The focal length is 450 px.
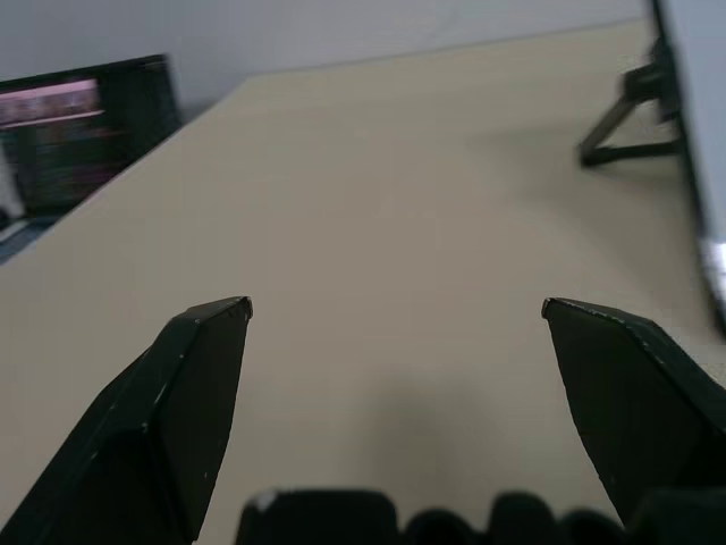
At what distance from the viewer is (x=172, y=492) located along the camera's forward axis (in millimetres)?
64

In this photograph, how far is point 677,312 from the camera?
0.581ft

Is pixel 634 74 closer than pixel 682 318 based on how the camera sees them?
No

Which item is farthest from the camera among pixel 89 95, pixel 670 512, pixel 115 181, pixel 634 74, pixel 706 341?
pixel 89 95

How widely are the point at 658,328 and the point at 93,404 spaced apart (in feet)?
0.290

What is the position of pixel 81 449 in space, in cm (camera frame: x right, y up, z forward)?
(-3.6, -2.2, 5.7)

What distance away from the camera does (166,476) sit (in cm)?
6.3

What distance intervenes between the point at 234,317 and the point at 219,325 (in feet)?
0.033

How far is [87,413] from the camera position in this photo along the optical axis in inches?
2.39

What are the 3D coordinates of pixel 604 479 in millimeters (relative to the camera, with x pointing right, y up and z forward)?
(43, -37, 79)

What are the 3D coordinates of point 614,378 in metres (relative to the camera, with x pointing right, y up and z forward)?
(0.043, -0.018, 0.076)

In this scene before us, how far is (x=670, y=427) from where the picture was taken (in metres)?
0.064

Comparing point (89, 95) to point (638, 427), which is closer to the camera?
point (638, 427)

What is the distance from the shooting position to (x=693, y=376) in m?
0.065

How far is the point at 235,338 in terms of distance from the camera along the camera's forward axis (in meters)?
0.092

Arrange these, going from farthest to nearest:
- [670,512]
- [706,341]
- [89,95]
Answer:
[89,95] > [706,341] > [670,512]

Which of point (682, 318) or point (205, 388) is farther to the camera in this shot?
point (682, 318)

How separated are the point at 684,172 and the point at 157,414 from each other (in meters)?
0.221

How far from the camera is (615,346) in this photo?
7.7 centimetres

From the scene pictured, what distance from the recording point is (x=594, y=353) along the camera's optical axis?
3.26 inches

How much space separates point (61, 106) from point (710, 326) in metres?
0.834

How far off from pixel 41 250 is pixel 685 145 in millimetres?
405

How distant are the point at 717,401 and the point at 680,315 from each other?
13.9cm
